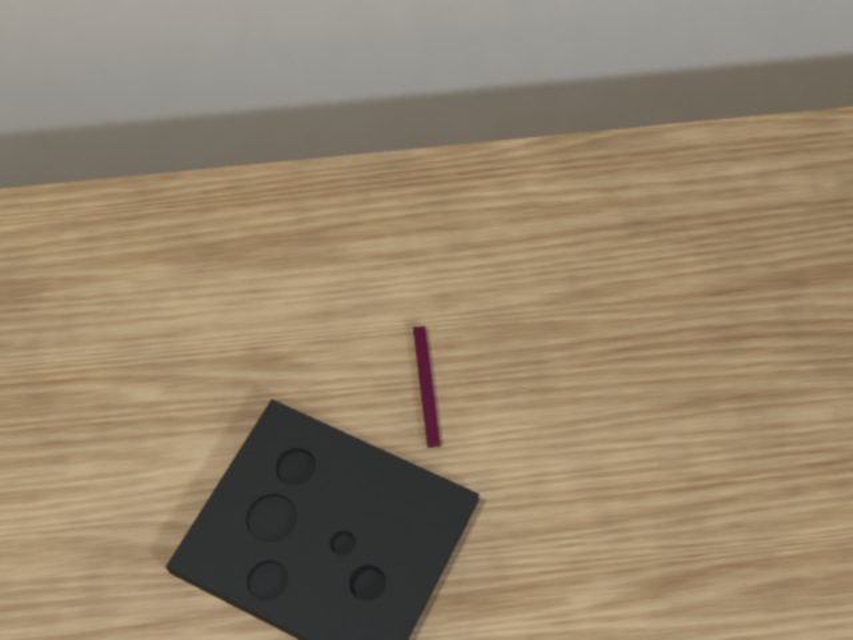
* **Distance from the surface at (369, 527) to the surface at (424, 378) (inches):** 6in
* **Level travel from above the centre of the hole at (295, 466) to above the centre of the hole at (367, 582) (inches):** 4in
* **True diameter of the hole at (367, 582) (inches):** 1in
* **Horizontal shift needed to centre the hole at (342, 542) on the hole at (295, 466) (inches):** 3in
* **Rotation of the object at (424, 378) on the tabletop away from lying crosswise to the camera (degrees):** 84°
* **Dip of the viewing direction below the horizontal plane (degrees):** 59°
